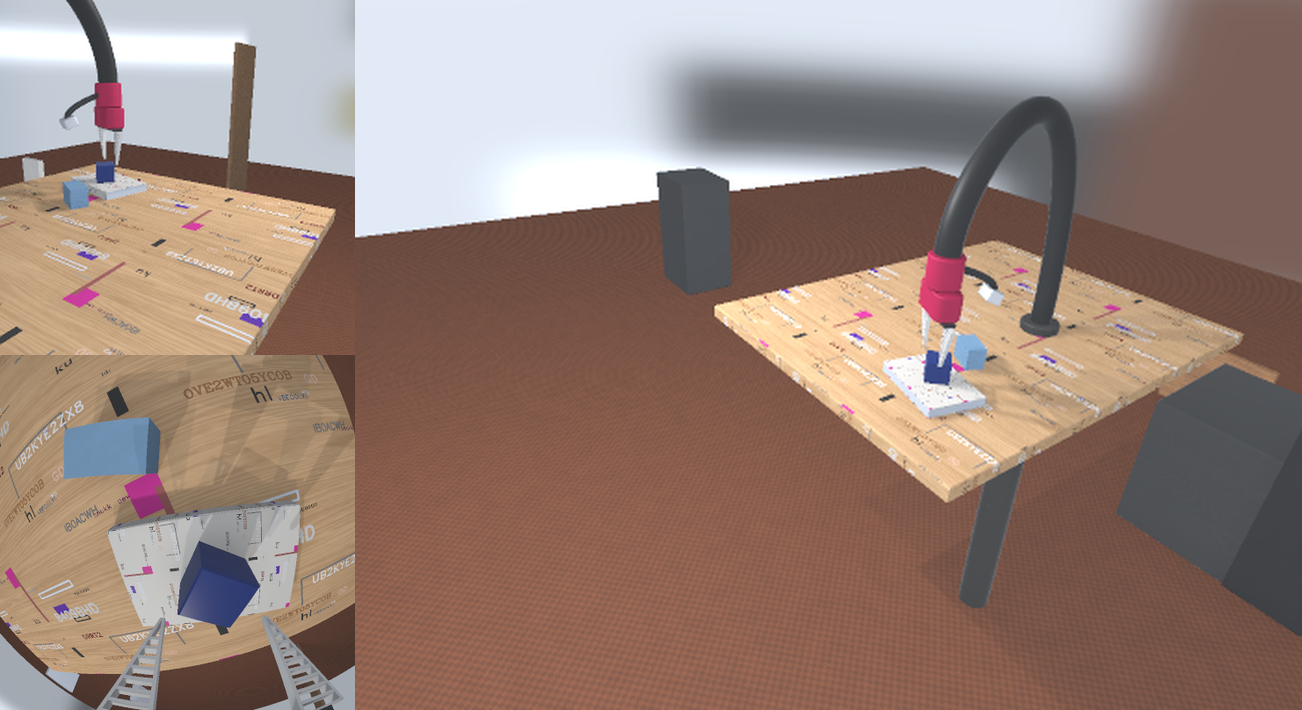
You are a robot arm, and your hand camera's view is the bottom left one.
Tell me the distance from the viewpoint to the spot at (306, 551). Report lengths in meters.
0.175

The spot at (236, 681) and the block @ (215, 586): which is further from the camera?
spot at (236, 681)

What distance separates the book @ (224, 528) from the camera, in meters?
0.154

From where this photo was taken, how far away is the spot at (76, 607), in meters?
0.228

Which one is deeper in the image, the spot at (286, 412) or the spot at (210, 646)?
spot at (210, 646)

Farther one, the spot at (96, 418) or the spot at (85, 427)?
spot at (96, 418)

